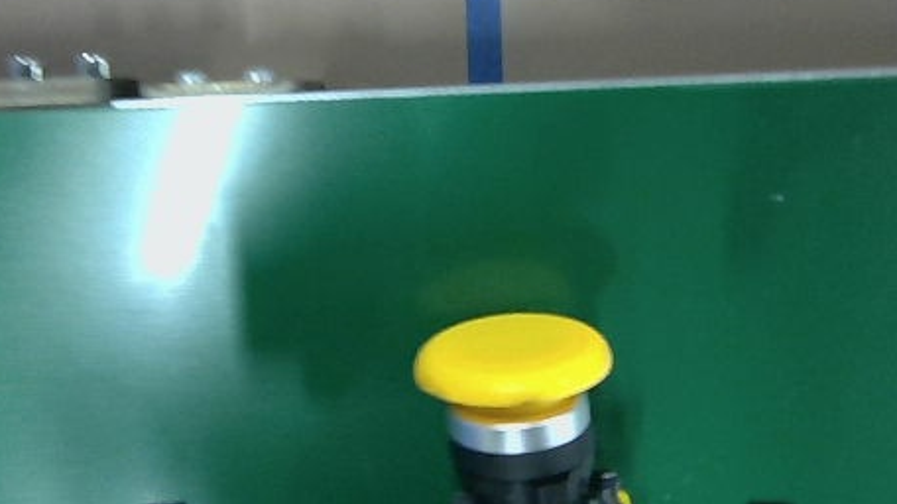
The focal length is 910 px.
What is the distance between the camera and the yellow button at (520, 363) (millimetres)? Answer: 180 millimetres.
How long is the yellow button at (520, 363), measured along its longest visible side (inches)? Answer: 1.6 inches.
